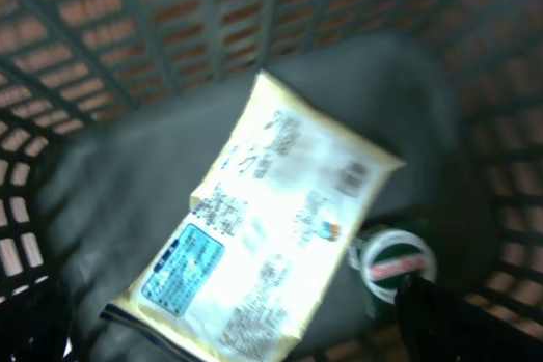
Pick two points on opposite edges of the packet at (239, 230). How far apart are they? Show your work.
Actual size: about 12.2 cm
Endpoints: (190, 198), (327, 287)
Apparent size = sqrt((327 - 190)^2 + (287 - 198)^2) = 163 px
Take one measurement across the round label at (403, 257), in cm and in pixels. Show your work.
Actual size: about 5.8 cm
Endpoints: (364, 279), (427, 244)
Apparent size = sqrt((427 - 364)^2 + (279 - 244)^2) = 72 px
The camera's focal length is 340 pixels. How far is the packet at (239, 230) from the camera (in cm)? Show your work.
Distance = focal length * actual size / apparent size = 340 * 12.2 / 163 = 25.4 cm
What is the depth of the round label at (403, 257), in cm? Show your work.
Distance = focal length * actual size / apparent size = 340 * 5.8 / 72 = 27.4 cm
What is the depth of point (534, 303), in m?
0.226
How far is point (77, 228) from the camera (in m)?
0.279
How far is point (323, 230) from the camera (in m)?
0.250
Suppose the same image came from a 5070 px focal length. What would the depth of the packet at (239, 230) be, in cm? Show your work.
Distance = focal length * actual size / apparent size = 5070 * 12.2 / 163 = 379.5 cm
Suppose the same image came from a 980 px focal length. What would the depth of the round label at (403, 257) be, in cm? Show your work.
Distance = focal length * actual size / apparent size = 980 * 5.8 / 72 = 78.9 cm
